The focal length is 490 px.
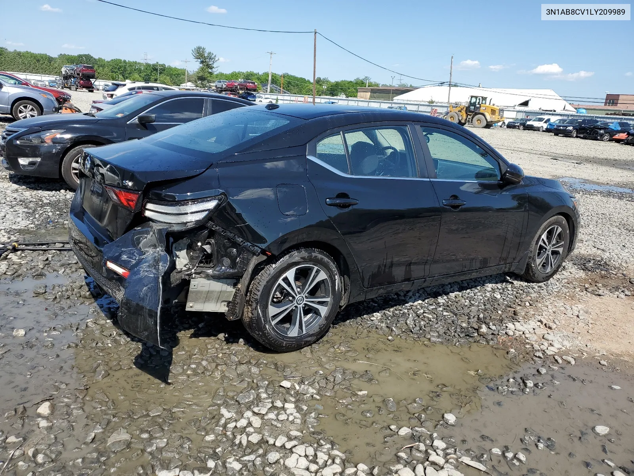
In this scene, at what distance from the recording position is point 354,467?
249 cm

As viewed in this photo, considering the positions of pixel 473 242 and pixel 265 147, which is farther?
pixel 473 242

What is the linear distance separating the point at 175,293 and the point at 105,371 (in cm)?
68

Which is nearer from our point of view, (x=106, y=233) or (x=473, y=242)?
(x=106, y=233)

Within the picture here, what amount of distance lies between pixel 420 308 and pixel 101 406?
2803mm

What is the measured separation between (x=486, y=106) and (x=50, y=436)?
41.4 m

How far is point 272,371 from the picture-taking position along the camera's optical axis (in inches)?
130

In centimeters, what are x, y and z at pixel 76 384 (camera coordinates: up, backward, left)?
(-87, -293, 143)

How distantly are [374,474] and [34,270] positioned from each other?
3655mm

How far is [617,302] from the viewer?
499 cm

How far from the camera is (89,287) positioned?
168 inches

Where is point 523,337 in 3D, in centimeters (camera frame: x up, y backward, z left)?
(-84, -414, -174)

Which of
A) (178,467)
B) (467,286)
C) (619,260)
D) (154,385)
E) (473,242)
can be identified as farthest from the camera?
(619,260)

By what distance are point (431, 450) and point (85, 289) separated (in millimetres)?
3128

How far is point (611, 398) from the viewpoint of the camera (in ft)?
11.0

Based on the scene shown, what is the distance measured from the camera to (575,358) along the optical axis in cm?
386

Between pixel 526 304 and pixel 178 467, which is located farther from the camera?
pixel 526 304

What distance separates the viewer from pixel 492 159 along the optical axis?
4.59m

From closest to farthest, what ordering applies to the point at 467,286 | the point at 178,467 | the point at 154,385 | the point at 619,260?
the point at 178,467
the point at 154,385
the point at 467,286
the point at 619,260

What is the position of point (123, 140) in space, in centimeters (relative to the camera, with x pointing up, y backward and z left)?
(147, -743, 293)

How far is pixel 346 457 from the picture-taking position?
2.56 m

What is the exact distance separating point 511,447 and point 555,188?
3.27 meters

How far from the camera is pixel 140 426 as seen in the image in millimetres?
2637
